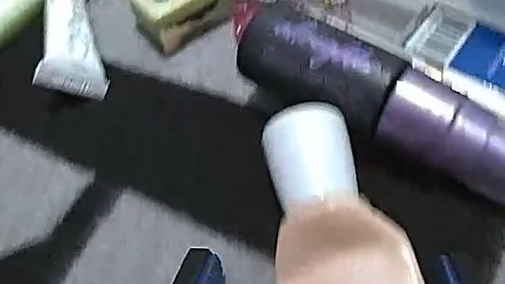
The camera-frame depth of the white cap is 12.3 centimeters.
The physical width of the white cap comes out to 2.0 centimeters.
